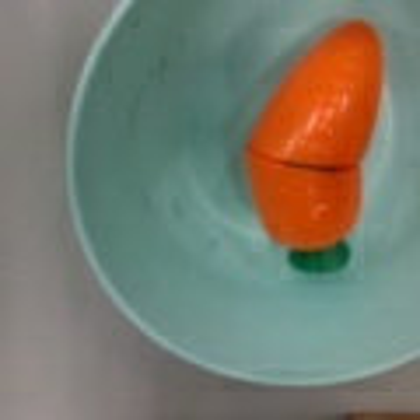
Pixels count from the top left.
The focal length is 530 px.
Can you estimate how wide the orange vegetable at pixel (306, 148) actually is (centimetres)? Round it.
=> about 3 cm
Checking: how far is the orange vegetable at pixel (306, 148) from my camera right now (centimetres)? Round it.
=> about 15 cm
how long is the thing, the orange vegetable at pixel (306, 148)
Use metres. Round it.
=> about 0.06 m
